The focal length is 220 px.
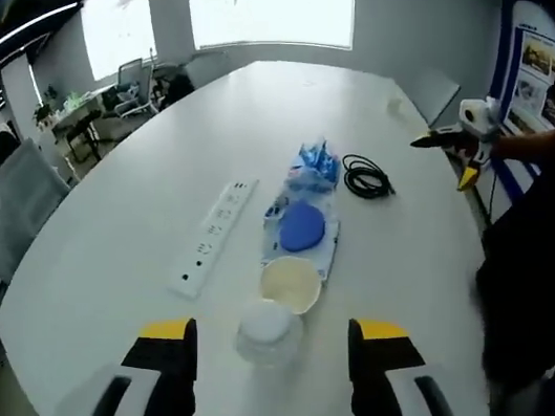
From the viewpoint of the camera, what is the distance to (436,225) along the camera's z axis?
1.257 feet

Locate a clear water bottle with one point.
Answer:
(269, 331)

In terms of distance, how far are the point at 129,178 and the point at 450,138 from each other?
0.822 m

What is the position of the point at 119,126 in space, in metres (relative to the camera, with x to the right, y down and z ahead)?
(-1.812, -0.951, 1.957)

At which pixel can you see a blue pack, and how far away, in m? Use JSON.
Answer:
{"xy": [315, 165], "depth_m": 0.465}

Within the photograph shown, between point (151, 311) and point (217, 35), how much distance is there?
2729 mm

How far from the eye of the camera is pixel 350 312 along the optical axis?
11.58 inches

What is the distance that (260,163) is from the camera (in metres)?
0.539

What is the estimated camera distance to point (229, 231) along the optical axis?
1.346 ft

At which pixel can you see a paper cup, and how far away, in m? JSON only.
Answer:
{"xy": [291, 284], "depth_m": 0.258}

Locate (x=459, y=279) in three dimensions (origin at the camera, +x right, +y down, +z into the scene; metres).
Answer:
(0.339, 0.130, 0.298)

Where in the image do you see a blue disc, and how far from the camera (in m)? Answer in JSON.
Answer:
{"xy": [300, 228], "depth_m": 0.384}

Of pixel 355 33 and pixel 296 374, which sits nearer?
pixel 296 374

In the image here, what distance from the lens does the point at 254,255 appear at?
1.225ft

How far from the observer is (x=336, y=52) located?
1.729 metres

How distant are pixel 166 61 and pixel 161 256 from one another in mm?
3061

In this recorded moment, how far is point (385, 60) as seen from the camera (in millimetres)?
1587

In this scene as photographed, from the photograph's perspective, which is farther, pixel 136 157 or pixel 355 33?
pixel 355 33

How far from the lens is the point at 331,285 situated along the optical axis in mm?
328

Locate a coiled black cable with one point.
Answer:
(368, 176)

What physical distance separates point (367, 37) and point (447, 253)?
82.69 inches

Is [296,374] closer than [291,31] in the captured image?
Yes

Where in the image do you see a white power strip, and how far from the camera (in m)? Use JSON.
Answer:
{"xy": [213, 237], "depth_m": 0.403}
